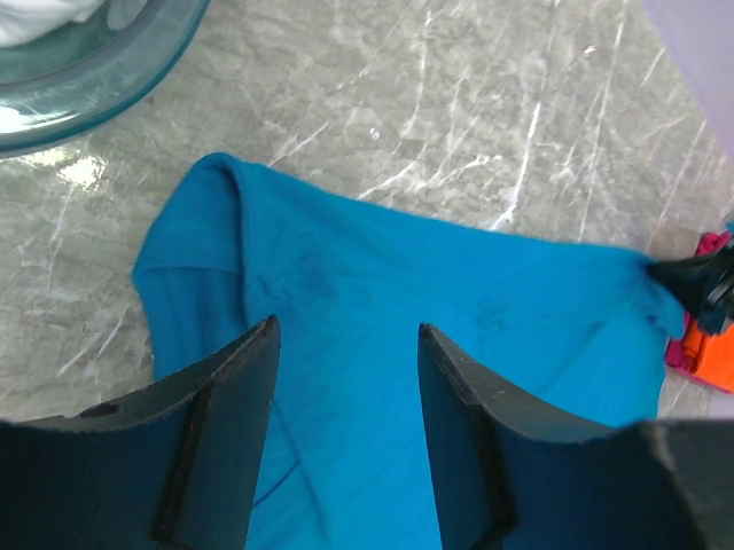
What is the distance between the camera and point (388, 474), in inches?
12.6

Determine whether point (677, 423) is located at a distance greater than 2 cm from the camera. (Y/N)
Y

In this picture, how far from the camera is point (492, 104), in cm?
33.7

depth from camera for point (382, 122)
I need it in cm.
28.1

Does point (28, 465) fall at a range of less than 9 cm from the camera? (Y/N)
Y

